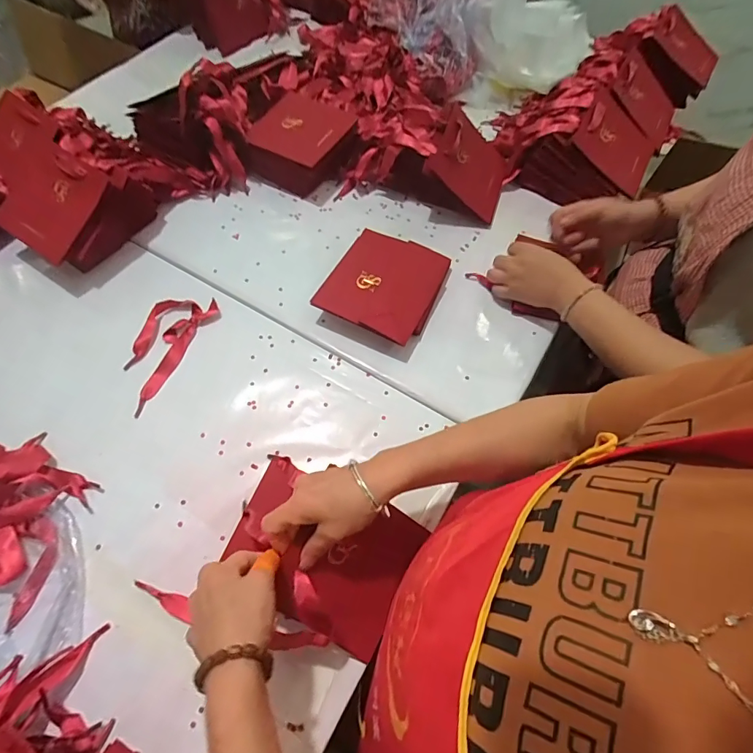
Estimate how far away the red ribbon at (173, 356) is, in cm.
56.8
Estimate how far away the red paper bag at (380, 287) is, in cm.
59.2
